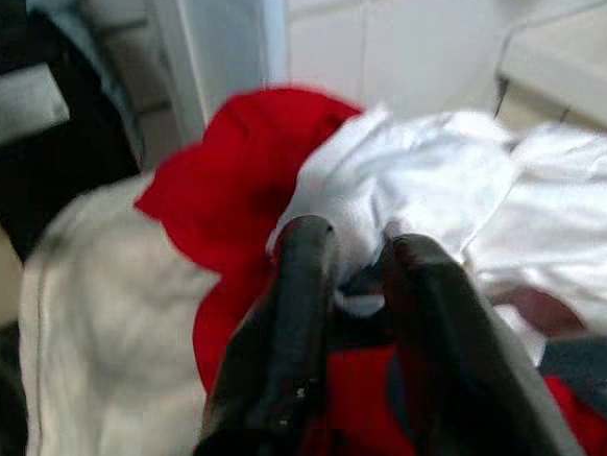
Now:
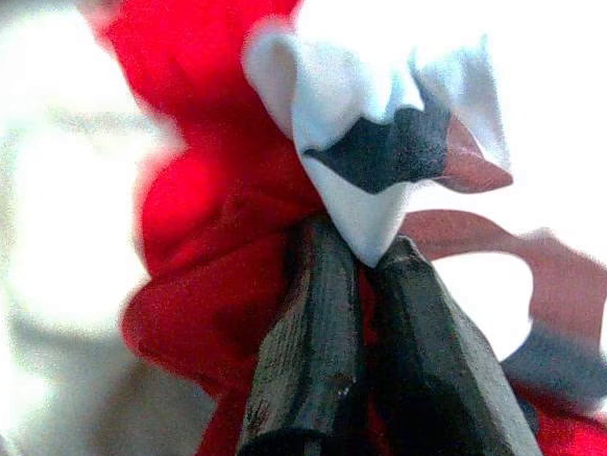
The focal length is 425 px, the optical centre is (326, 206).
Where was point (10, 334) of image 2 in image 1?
out of view
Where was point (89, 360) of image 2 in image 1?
out of view
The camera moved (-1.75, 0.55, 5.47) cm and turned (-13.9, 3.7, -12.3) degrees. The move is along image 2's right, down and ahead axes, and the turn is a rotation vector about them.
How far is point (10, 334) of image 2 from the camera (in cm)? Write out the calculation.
Same point in image 1: out of view, so can't triangulate
Depth by eye ≈ 13.0 cm
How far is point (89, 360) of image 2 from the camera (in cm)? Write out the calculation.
Same point in image 1: out of view, so can't triangulate
Depth by eye ≈ 13.1 cm
